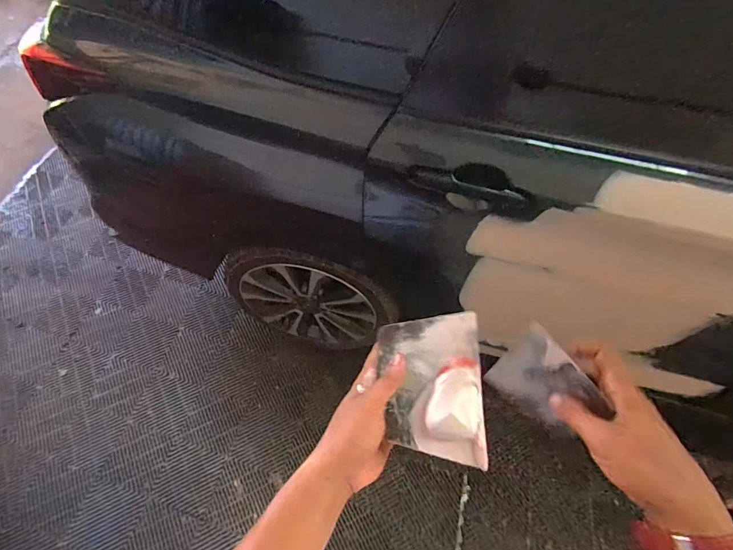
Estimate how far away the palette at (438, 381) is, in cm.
41.0
